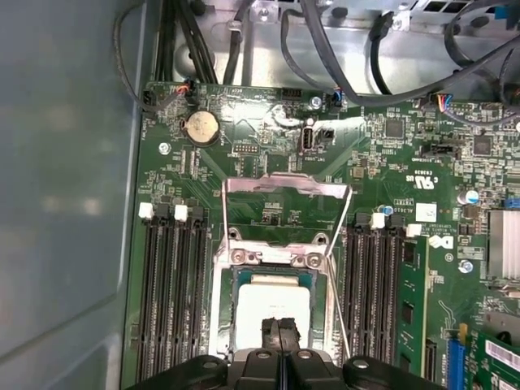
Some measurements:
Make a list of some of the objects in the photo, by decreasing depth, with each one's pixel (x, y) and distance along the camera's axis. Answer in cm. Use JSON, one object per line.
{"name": "black cable", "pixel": [236, 40], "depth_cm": 22.3}
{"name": "black cable", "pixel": [169, 43], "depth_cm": 22.3}
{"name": "black cable", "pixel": [159, 64], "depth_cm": 22.0}
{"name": "black cable", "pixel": [186, 15], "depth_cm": 21.6}
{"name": "black cable", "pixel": [380, 28], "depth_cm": 21.5}
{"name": "black cable", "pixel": [310, 81], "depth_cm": 20.7}
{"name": "green expansion card", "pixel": [249, 201], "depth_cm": 20.3}
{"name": "black memory slot", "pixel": [199, 240], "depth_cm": 19.8}
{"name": "black memory slot", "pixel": [181, 262], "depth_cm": 19.8}
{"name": "black cable", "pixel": [453, 50], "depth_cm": 19.7}
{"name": "black memory slot", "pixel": [152, 231], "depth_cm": 19.6}
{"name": "metal CPU socket bracket", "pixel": [318, 255], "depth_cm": 19.6}
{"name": "black memory slot", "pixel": [164, 287], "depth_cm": 19.6}
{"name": "blue connector slot", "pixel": [457, 350], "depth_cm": 19.3}
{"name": "black cable", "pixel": [117, 27], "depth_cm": 16.6}
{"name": "black cable", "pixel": [322, 44], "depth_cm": 15.2}

